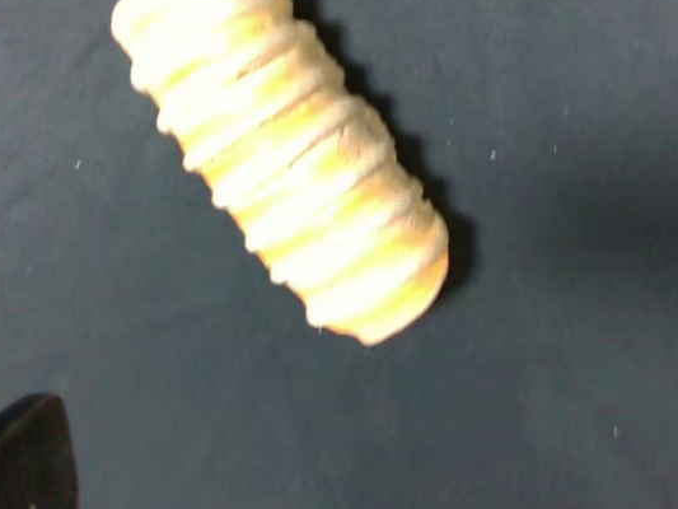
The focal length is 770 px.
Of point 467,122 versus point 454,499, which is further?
point 454,499

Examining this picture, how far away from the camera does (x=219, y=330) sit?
315mm

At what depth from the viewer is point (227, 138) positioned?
0.811ft

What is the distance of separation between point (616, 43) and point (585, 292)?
8.8 cm

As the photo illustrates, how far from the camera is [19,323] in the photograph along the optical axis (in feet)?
1.087

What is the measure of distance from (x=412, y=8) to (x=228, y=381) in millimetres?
166

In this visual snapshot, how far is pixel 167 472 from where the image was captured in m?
0.346

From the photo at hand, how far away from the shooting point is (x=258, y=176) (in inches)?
9.82

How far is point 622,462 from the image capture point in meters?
0.303

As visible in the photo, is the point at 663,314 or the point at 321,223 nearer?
the point at 321,223

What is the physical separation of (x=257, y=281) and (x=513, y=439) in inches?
4.73

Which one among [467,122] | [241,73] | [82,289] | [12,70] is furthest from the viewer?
[82,289]

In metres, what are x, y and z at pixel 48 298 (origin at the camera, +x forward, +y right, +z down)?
(0.324, -0.119, 0.018)

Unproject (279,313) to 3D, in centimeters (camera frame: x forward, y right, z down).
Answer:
(30.8, -2.4, 2.4)

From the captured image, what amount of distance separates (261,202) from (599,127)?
0.117 metres

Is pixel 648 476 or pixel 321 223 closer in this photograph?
pixel 321 223

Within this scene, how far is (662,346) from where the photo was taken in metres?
0.283

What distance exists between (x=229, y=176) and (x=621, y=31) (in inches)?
5.33

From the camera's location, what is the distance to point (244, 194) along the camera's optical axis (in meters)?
0.255

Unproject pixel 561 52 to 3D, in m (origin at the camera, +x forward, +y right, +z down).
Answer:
(0.254, 0.073, -0.066)

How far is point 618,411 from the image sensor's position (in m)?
0.296

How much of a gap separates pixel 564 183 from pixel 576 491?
12.9cm

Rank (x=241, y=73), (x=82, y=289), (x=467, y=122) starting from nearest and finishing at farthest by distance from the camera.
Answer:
1. (x=241, y=73)
2. (x=467, y=122)
3. (x=82, y=289)
